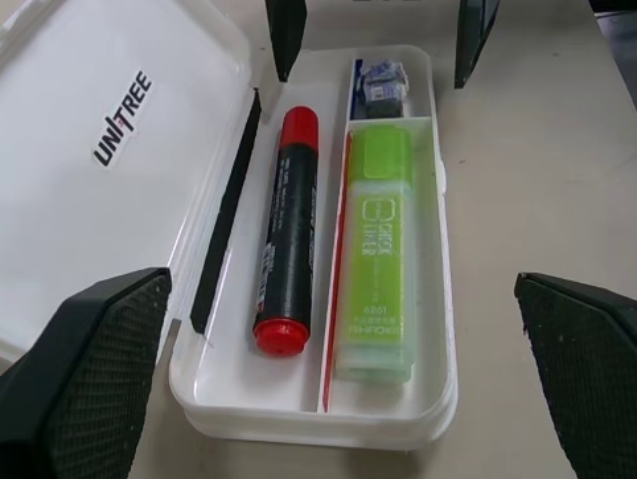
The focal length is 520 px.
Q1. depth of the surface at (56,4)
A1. 17.0 centimetres or so.

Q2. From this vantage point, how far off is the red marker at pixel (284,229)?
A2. That's 19.3 centimetres.

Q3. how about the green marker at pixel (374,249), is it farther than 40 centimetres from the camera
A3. nope

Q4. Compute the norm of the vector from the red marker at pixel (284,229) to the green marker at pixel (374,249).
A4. Looks like 3.4 centimetres.

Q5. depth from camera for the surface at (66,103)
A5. 16.6 centimetres, roughly.

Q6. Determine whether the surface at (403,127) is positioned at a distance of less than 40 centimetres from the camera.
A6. yep

